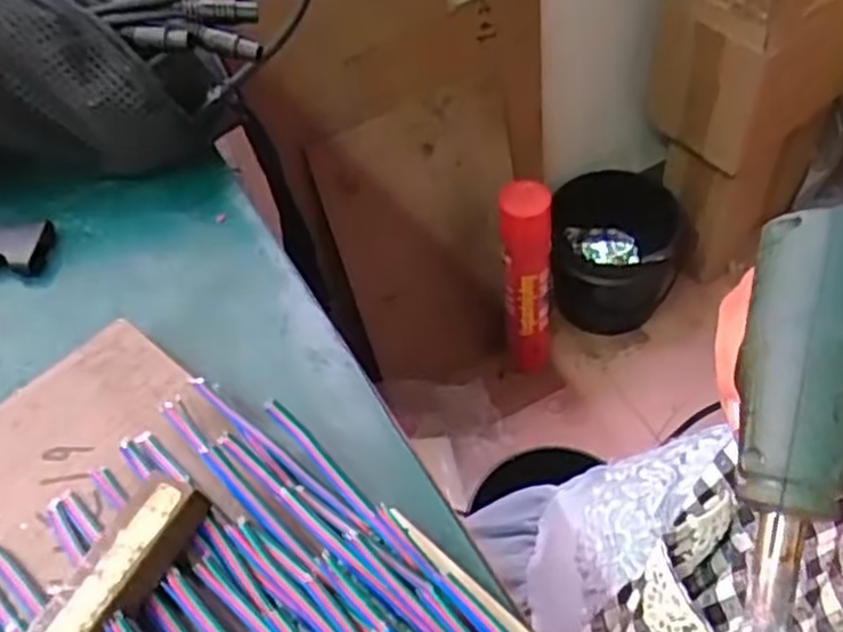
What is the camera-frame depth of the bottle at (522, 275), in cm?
117.0
